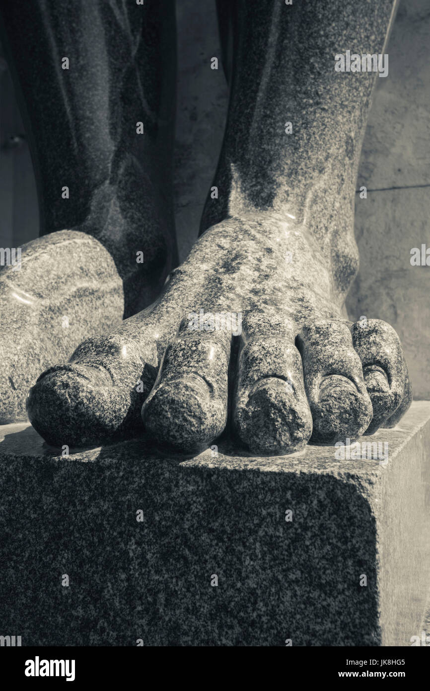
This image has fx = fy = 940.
1. From where this photo was taken, how far away is the stone statue foot at (256,374)?
a) 41.6 centimeters
b) 171.7 centimeters
c) 348.5 centimeters
d) 84.5 centimeters
d)
2. What's the depth of point (113,501) in this frame?
a) 164.2 centimeters
b) 234.0 centimeters
c) 115.2 centimeters
d) 80.9 centimeters
d)
3. How far is point (176,453) from the stone statue foot at (256,374)?
a) 10.5 centimeters
b) 5.1 centimeters
a)
4. Let me know the depth of point (169,564).
a) 18.4 centimeters
b) 79.1 centimeters
c) 38.2 centimeters
b)
